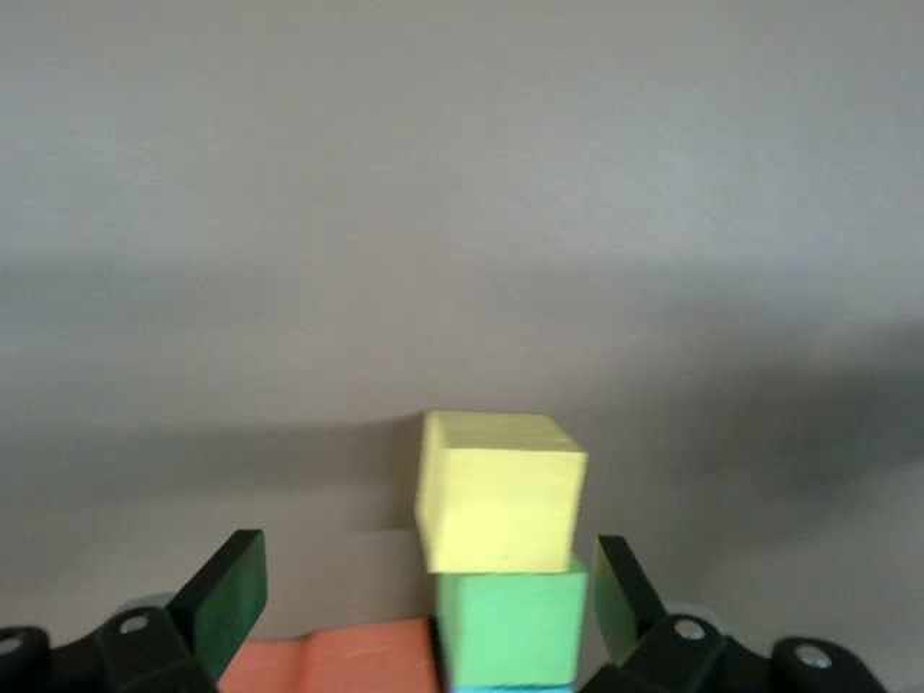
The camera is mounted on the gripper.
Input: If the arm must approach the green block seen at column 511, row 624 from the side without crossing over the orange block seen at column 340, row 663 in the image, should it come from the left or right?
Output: right
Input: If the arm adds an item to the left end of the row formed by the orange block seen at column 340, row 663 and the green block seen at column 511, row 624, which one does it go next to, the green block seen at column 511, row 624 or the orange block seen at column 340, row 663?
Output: the orange block
